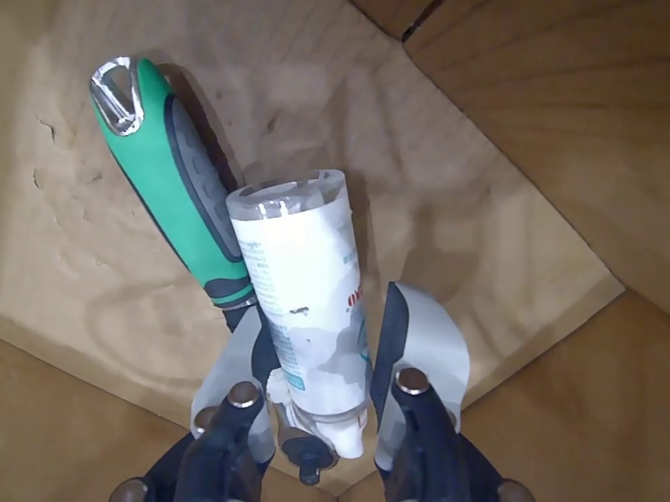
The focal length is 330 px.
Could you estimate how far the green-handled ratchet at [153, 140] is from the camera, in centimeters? 10.1 cm.
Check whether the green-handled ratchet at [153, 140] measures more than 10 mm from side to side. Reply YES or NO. YES.
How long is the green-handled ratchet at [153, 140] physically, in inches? 3.6 in.
